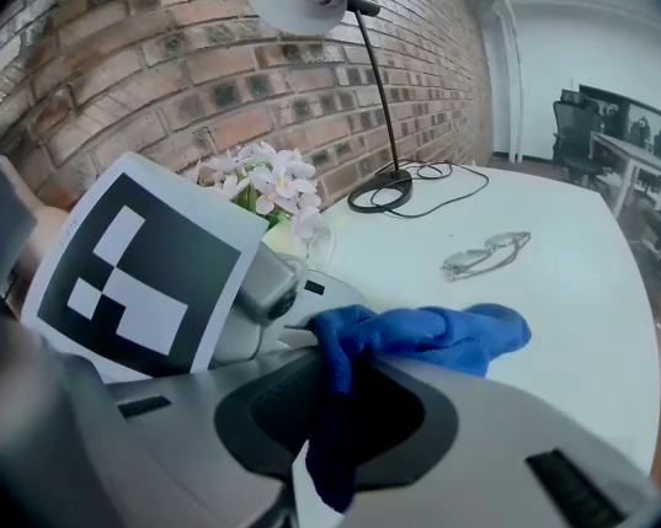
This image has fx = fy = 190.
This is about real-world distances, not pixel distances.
The Euclidean distance from pixel [330, 217] to pixel [278, 184] measures 20.8 cm.
The Euclidean distance from pixel [302, 265] to pixel [267, 239] measures 15.4 cm.
The Euclidean distance from pixel [468, 351] to pixel [321, 161] measures 42.2 cm.
Along the camera's viewing axis, pixel [302, 265] is 10.9 cm out.
Between pixel [267, 239] and pixel [433, 368], the one lying at greater depth is pixel [267, 239].
